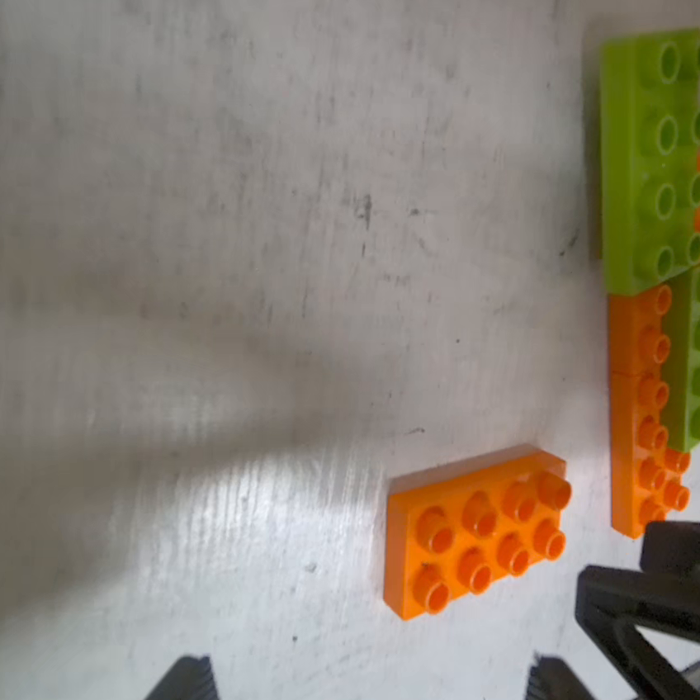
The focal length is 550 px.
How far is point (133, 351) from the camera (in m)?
0.105
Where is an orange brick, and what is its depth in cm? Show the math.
Position in the image: (476, 527)
Edges: (458, 477), (491, 584)
Apparent span = √((491 - 458)² + (584 - 477)²) = 112 px
Real span ≈ 3.3 cm
Distance from the camera = focal length · real span / apparent span = 550 · 3.3 / 112 = 16.2 cm
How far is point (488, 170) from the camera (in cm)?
14.4
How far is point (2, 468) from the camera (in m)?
0.097
